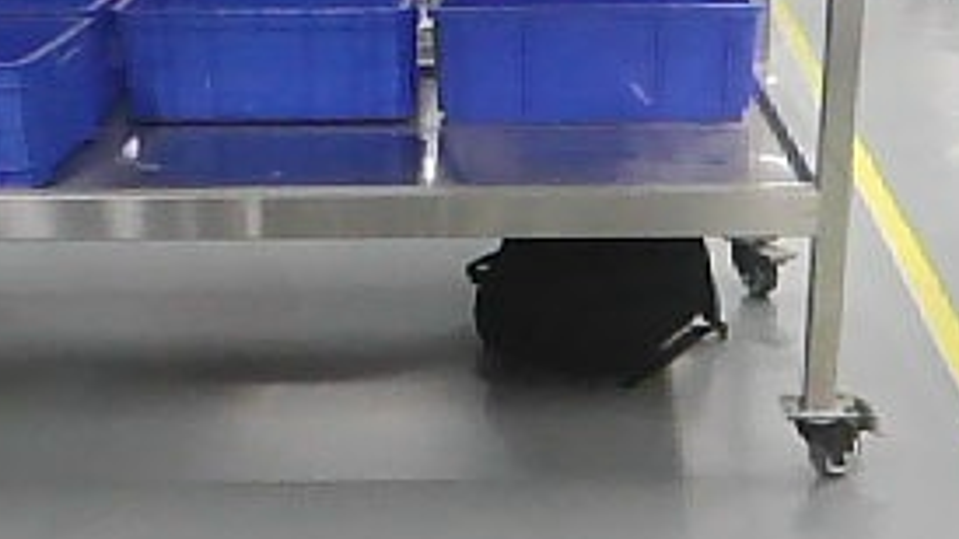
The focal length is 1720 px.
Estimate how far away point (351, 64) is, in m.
2.424
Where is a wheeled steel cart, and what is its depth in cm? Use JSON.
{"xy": [229, 218], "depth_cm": 210.8}
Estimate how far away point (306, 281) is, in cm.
295.1
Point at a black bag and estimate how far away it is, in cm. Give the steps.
Pixel: (593, 306)
Edge pixels: (474, 311), (719, 311)
Apparent size = 719 - 474 = 245 px
True size ≈ 36.5 cm
Depth = focal length * true size / apparent size = 1720 * 36.5 / 245 = 256.2 cm
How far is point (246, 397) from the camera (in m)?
2.484
